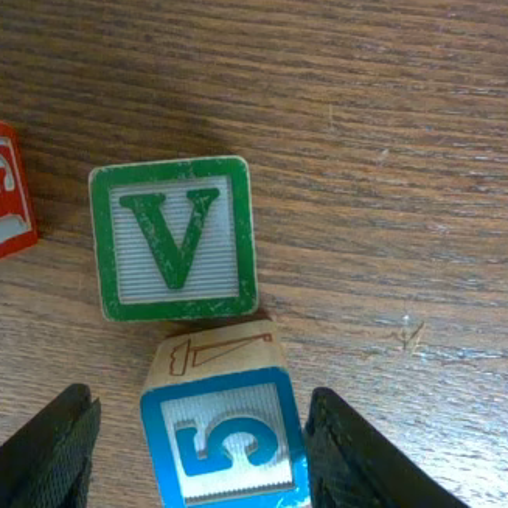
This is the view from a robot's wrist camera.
Looking at this photo, what's the depth of the green-faced cube seen at (173,218)? No need to be exact. Reply in plain English.
Answer: The camera sees the green-faced cube seen at (173,218) at a depth of 4 in.
